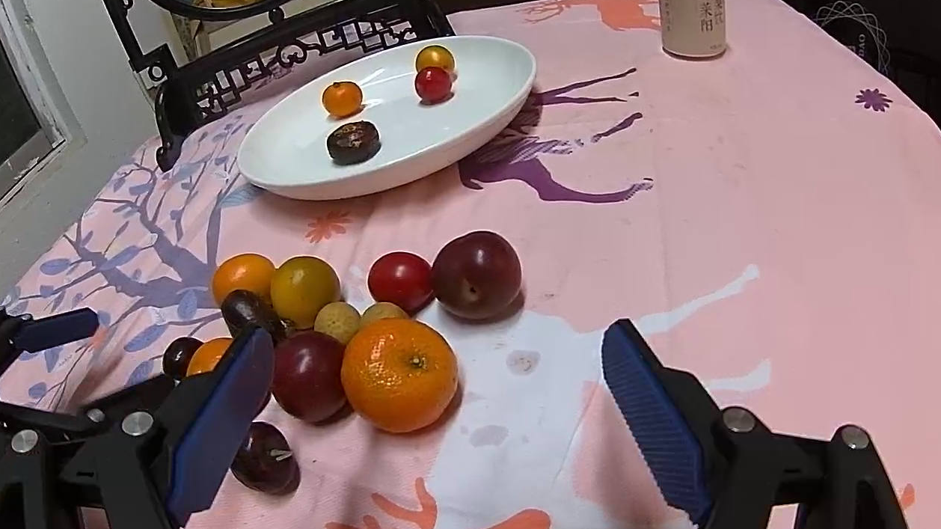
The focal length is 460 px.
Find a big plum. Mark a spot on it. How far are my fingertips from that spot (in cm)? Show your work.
Where the fingertips would meet: pixel (445, 330), depth: about 12.9 cm
Big plum: pixel (475, 274), depth: about 19.4 cm
Forward = object depth - fingertip depth = 19.4 - 12.9 = 6.5 cm
Right of the fingertips: about 1.3 cm
Down from the fingertips: about -0.6 cm
Total distance = sqrt(forward^2 + right^2 + down^2) = sqrt(6.5^2 + 1.3^2 + (-0.6)^2) = 6.7 cm
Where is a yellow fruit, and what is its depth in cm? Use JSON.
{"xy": [303, 288], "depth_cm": 21.8}
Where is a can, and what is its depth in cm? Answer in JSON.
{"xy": [692, 7], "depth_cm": 33.1}
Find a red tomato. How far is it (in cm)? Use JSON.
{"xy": [400, 280], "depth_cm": 21.3}
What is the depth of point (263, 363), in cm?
10.7
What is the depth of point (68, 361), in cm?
25.0
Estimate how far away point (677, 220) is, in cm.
22.0
